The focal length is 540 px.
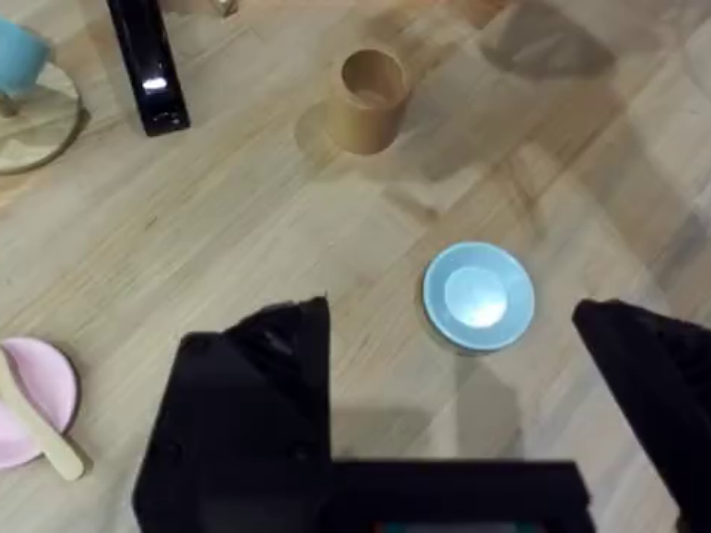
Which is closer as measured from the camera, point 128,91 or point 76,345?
point 76,345

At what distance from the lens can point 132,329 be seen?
1.167ft

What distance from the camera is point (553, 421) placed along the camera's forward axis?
1.214ft

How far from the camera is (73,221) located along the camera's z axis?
1.233 ft

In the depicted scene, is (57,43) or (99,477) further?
(57,43)

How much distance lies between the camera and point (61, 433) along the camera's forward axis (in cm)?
31.8

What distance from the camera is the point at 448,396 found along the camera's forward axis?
1.204ft

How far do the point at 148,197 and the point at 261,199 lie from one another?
3.22 inches

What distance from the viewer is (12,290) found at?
1.161 feet

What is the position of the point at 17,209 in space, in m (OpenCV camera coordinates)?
(-0.241, -0.041, 0.374)

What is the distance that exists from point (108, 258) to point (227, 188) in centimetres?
9.7

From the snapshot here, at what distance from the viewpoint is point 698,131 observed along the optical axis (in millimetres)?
469

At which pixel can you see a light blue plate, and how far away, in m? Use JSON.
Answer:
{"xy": [479, 296], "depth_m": 0.391}

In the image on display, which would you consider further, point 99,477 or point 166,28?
point 166,28

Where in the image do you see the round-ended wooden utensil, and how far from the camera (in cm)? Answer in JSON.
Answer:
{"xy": [24, 410], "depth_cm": 31.2}

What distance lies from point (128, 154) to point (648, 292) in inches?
15.83

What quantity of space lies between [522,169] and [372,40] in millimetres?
167

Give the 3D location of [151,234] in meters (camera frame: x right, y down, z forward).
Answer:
(-0.146, -0.023, 0.380)

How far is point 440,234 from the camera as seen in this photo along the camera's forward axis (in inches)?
16.06
